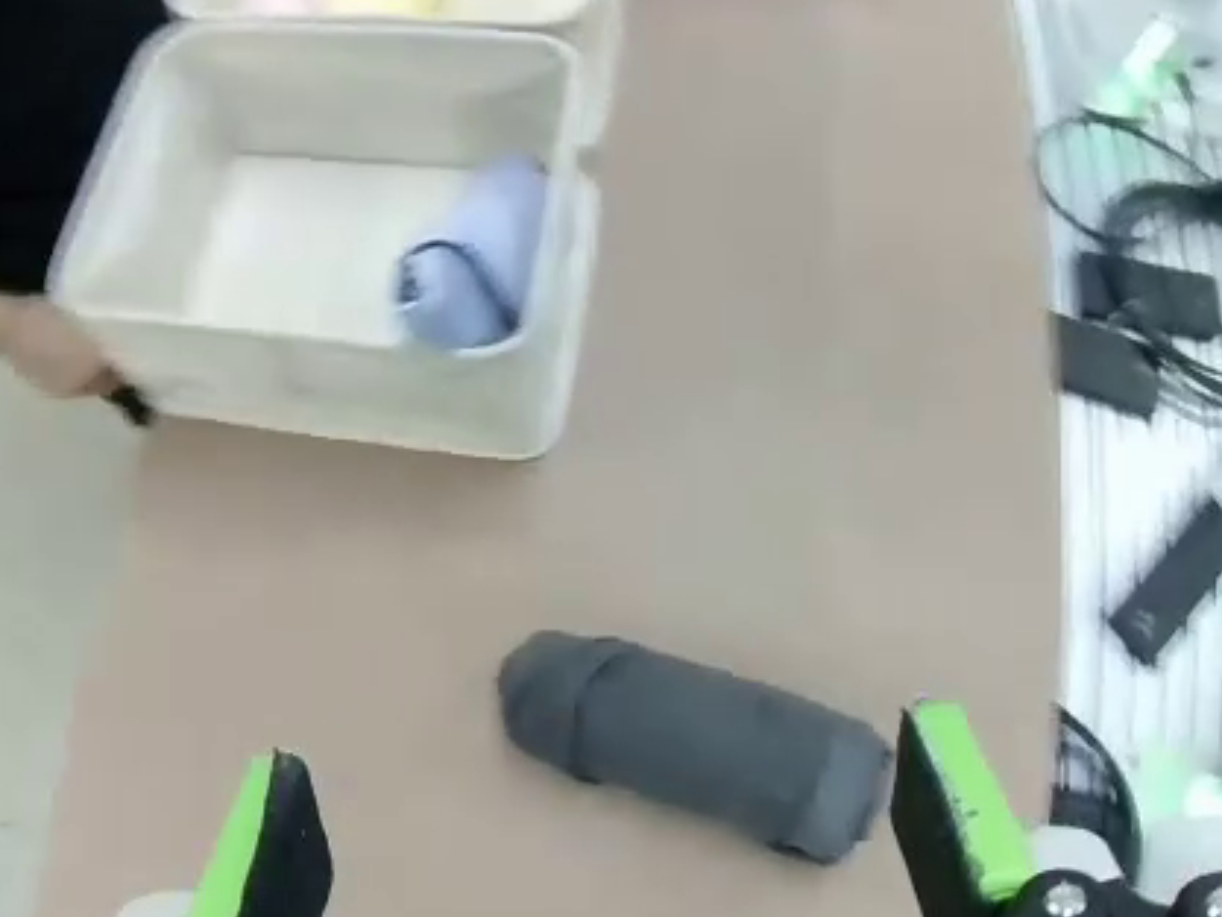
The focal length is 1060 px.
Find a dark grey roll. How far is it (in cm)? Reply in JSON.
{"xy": [693, 748], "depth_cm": 51.5}
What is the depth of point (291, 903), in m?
0.12
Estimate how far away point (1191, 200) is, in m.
0.82
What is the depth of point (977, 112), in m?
0.71
